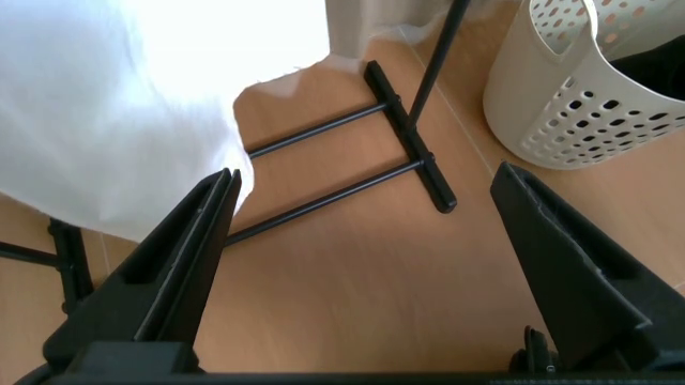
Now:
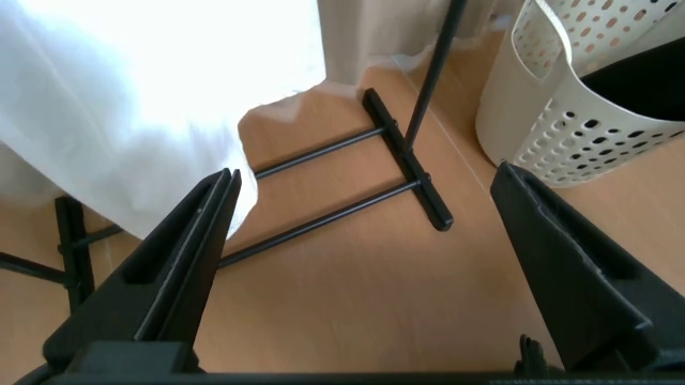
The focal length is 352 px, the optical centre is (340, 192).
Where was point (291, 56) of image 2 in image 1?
[288, 28]
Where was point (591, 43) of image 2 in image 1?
[612, 12]
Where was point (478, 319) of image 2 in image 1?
[480, 303]
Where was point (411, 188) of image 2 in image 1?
[414, 168]
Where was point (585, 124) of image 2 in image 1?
[604, 105]
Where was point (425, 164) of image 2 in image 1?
[429, 143]
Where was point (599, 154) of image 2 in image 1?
[615, 136]
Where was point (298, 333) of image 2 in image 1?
[297, 316]
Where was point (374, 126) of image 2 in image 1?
[376, 102]
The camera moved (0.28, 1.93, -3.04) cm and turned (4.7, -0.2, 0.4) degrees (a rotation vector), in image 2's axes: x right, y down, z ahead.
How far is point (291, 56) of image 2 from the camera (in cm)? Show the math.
Same point in image 1: (288, 28)
Lens distortion: small
With the camera's turn undone = (288, 28) rotated by (-4.7, 0.2, -0.4) degrees = (290, 62)
Disparity in y = 62 - 56 = 6 px, too small to triangulate
Estimated depth: about 47.4 cm
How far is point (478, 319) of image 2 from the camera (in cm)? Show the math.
Same point in image 1: (480, 303)
Lens distortion: small
With the camera's turn undone = (480, 303) rotated by (-4.7, 0.2, -0.4) degrees = (487, 335)
Disparity in y = 335 - 319 = 16 px
Pixels from centre = 335 - 192 = 143 px
Depth = (focal length * move down - pixels from centre * move ahead) / disparity = (352 * 1.93 - 143 * (-3.04)) / 16 = (679.36 - (-434.72)) / 16 = 1114.08 / 16 = 69.6 cm
